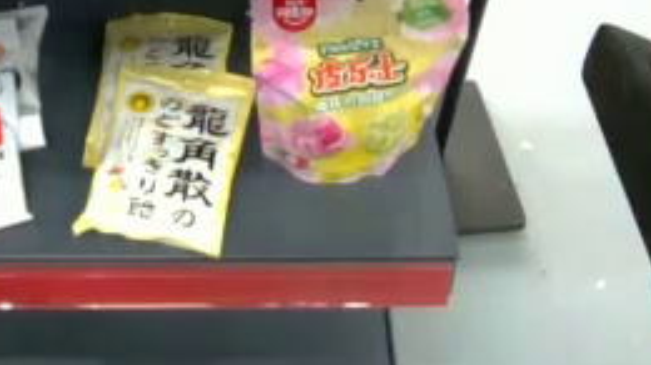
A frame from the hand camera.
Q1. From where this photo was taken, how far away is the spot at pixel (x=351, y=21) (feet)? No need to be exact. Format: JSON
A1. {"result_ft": 2}

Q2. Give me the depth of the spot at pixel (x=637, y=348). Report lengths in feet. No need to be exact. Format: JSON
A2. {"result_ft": 5}

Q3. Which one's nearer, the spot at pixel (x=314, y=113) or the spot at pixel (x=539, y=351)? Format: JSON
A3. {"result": "spot at pixel (x=314, y=113)"}

